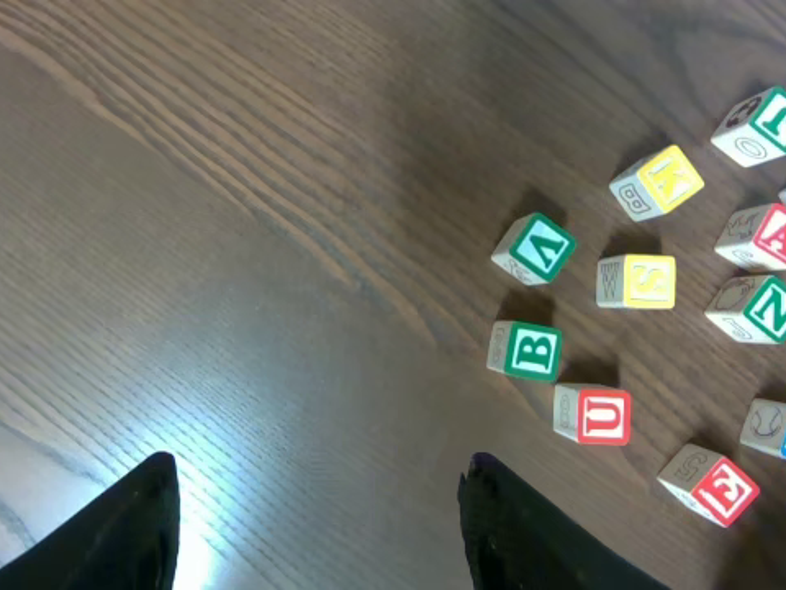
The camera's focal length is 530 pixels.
the yellow cube near (634,276) observed depth: 30 centimetres
the yellow block near (667,174) z distance from camera: 30 centimetres
the yellow block near (667,174) grip opening: 3 centimetres
